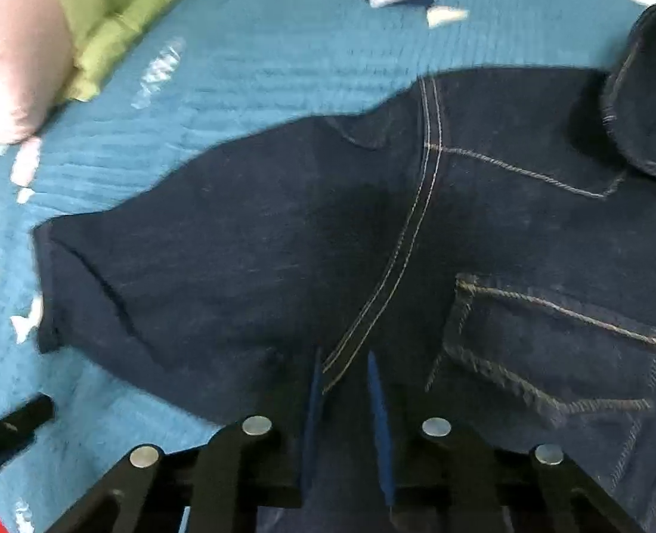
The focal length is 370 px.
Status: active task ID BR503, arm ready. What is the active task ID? BR503
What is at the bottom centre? Black gripper jaws with blue edges
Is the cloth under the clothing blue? Yes, the cloth is blue.
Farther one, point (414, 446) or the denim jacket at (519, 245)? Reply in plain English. That's the denim jacket at (519, 245).
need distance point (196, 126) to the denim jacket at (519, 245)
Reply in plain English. Straight line: 25.4 cm.
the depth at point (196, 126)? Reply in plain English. Roughly 27.6 cm from the viewpoint.
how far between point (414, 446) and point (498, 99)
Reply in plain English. roughly 20.7 cm
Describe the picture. A dark denim garment with contrasting stitching lies on a blue textured cloth, with black gripper jaws reaching in from the bottom.
